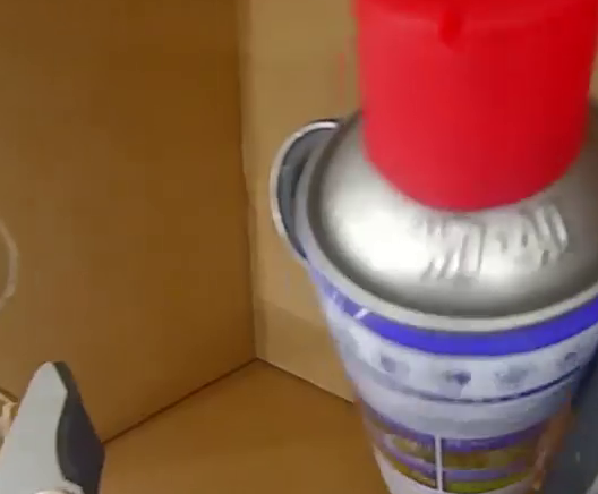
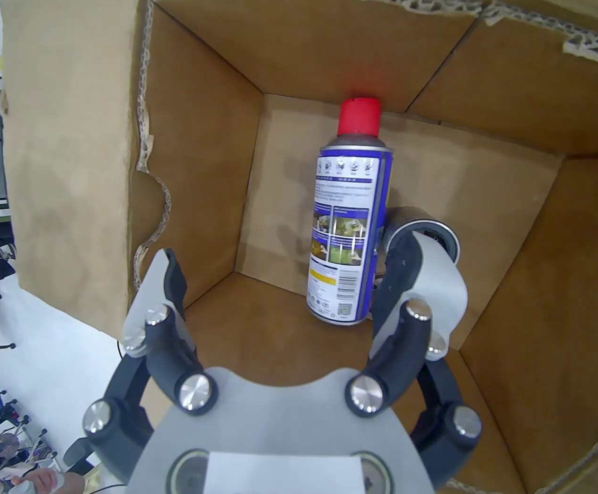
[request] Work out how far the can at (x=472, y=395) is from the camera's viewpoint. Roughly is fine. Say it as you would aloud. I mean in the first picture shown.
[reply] Ten centimetres
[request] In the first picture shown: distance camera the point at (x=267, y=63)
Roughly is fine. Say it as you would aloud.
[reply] Twenty-seven centimetres
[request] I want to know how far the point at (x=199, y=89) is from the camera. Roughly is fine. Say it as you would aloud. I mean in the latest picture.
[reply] Fourteen centimetres
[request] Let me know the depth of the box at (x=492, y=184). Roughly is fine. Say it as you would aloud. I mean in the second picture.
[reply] Twenty centimetres
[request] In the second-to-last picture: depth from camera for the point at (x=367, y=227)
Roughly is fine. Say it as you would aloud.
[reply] Nine centimetres
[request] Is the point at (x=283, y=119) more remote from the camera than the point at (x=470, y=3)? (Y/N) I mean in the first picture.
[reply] Y
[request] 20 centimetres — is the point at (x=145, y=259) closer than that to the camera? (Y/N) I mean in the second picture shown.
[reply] Y
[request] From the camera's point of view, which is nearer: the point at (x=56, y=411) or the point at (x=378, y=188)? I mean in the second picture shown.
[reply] The point at (x=378, y=188)
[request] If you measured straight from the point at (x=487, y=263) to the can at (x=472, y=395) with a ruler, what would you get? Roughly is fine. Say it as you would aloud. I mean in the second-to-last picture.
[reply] Three centimetres
